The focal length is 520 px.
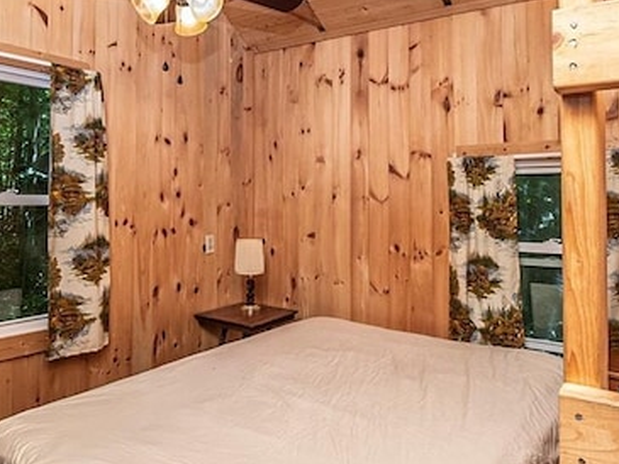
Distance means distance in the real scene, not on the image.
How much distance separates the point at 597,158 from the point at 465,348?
2090mm

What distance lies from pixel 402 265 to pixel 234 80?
181 cm

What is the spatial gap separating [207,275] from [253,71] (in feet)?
5.10

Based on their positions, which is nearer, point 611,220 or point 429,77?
point 611,220

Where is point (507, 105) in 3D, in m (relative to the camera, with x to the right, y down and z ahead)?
(1.11, -0.71, 2.82)

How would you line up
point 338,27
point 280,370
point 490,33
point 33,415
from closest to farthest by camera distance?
point 33,415, point 280,370, point 490,33, point 338,27

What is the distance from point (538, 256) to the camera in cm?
282

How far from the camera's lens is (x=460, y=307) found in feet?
9.52

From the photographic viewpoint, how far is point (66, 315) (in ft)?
8.74

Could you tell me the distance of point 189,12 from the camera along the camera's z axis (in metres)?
1.82

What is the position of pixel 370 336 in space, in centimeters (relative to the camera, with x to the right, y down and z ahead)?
(35, 58, 290)

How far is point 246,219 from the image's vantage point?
12.8 feet

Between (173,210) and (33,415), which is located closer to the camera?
(33,415)

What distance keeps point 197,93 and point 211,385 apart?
2.04 meters

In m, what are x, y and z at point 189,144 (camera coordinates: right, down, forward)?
(-0.79, -0.58, 3.41)

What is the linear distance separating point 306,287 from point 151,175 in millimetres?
1294

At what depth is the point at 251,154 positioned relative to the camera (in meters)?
3.87

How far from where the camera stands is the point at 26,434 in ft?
5.59

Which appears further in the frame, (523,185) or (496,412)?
(523,185)

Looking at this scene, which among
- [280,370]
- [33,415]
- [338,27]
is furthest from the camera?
[338,27]

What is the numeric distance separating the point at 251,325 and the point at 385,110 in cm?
161

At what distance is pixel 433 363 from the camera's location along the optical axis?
2.46 meters

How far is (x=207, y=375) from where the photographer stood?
90.9 inches
